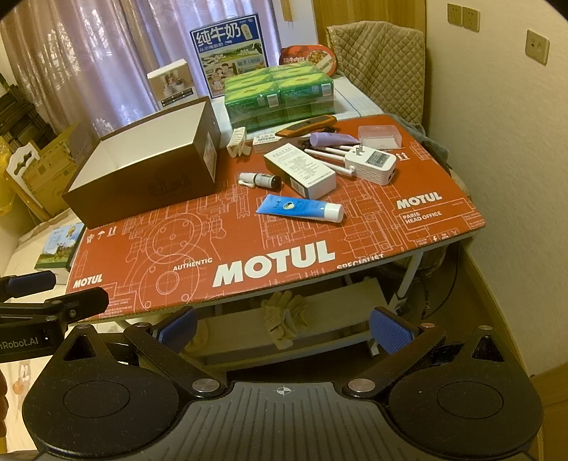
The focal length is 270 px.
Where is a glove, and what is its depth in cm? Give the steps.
Pixel: (284, 315)
Edge pixels: (264, 325), (305, 314)
Apparent span = sqrt((305 - 264)^2 + (325 - 314)^2) = 42 px
Actual span ≈ 11.6 cm
Distance = focal length * actual span / apparent span = 270 * 11.6 / 42 = 74.6 cm
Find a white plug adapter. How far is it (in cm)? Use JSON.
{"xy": [371, 165], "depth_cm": 42.5}
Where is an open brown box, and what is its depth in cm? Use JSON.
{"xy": [149, 170], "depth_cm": 42.8}
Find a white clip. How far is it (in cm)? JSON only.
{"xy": [238, 141], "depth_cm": 52.6}
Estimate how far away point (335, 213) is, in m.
0.383
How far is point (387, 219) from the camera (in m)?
0.391
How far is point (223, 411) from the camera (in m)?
0.048
